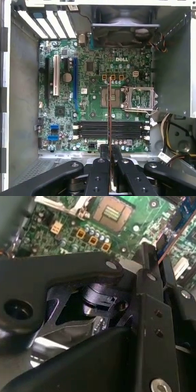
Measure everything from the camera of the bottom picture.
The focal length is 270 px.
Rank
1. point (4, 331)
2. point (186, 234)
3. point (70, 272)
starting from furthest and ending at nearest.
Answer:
point (186, 234)
point (70, 272)
point (4, 331)

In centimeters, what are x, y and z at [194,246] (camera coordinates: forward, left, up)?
(34.4, -12.9, 6.4)

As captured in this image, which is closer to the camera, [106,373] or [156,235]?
[106,373]

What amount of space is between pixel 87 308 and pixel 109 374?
0.135 feet

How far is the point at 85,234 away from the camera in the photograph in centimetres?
35.5

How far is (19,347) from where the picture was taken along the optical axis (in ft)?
0.242

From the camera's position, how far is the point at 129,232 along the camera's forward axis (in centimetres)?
34.5

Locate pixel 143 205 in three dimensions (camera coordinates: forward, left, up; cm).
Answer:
(32.0, -5.6, 11.0)

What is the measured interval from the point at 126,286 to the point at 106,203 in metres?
0.233

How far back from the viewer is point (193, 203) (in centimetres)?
13.0

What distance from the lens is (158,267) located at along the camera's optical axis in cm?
13.5

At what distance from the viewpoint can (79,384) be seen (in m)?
0.066

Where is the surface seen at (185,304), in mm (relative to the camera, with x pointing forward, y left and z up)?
(112, -38, -5)

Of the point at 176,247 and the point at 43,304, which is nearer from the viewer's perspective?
the point at 43,304

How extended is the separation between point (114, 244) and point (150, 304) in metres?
0.274

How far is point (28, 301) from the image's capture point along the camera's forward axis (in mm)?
78

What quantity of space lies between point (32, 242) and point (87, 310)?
11.35 inches

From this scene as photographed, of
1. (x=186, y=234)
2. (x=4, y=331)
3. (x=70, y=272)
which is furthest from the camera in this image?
(x=186, y=234)

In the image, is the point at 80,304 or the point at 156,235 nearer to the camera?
the point at 80,304

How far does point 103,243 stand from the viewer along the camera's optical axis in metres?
0.359

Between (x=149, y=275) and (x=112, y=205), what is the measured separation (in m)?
0.224

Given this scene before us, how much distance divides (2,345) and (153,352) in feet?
0.127

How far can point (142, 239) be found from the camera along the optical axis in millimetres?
348
